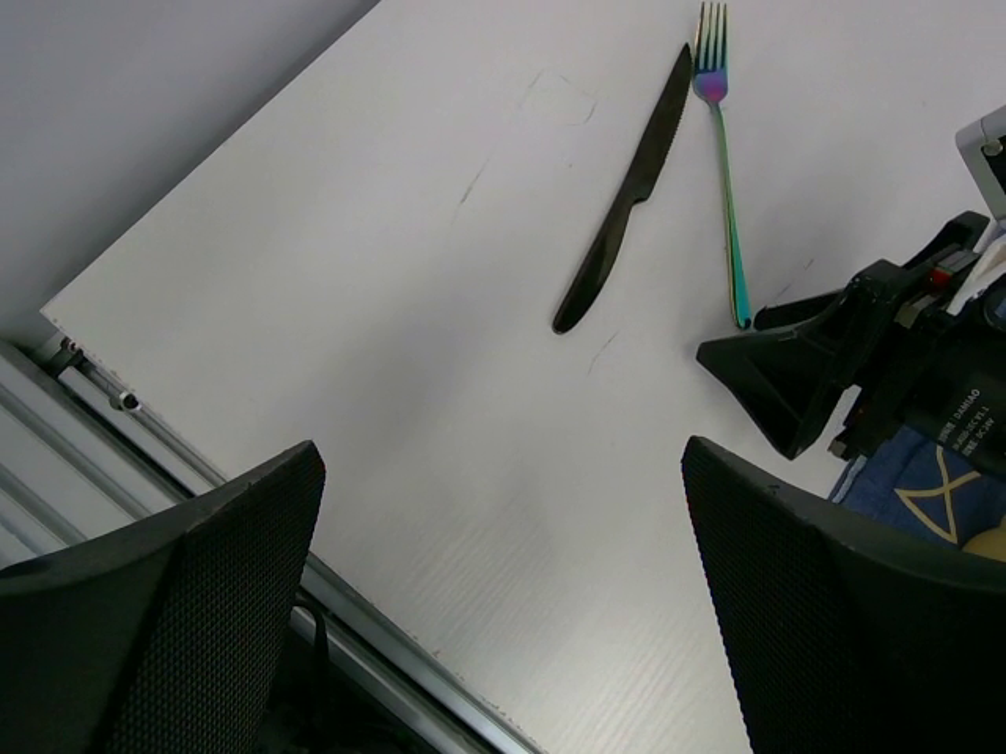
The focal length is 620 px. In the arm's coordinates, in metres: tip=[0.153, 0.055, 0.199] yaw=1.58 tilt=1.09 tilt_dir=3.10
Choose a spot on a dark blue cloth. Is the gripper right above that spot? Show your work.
Dark blue cloth: pixel (917, 487)
Where the gripper would land: (474, 485)
Offset right in the image ≈ 0.260 m
Offset up in the image ≈ -0.003 m
Image right, in the arm's axes = (cos(yaw), sin(yaw)) = (cos(1.58), sin(1.58)) = (-0.009, 1.000)
Image up, in the arm's axes = (-sin(yaw), cos(yaw)) = (-1.000, -0.009)
Move = offset right × image right + offset up × image up = 0.260 × (-0.009, 1.000) + (-0.003) × (-1.000, -0.009) = (0.001, 0.260) m
Target = tip + move = (0.153, 0.055) + (0.001, 0.260) = (0.154, 0.315) m
Length of the move = √(0.001² + 0.260²) = 0.260 m
Lined up (within 0.02 m)? 0.260 ≥ 0.02, so no
